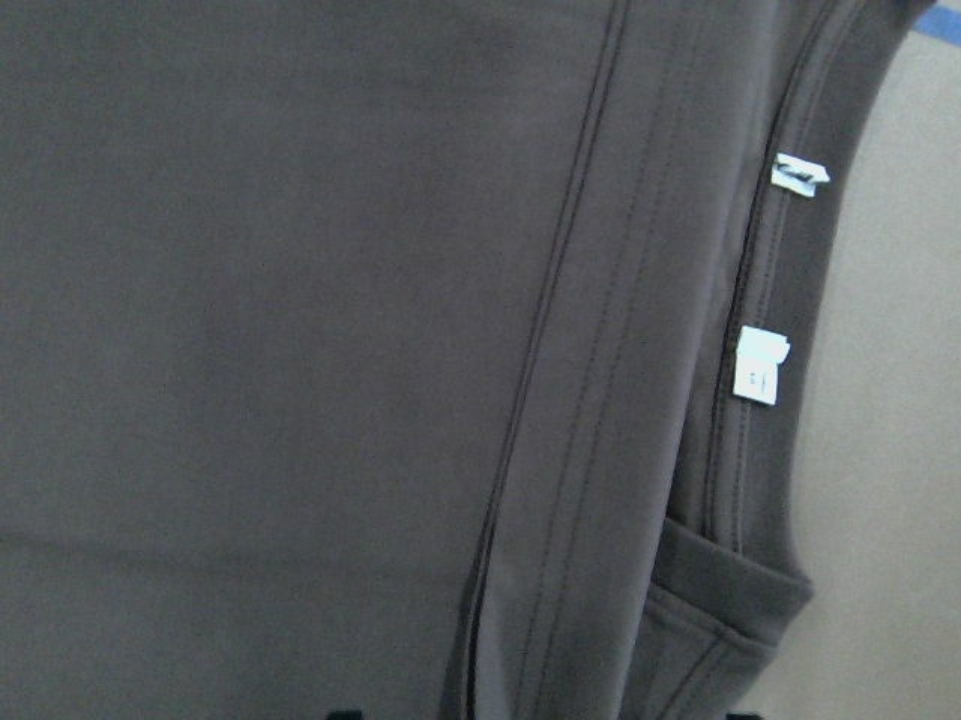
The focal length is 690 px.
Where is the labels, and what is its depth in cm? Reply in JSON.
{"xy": [762, 366], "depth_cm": 18.3}
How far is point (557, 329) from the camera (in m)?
0.182
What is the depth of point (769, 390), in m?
0.183
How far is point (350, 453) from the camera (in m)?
0.180
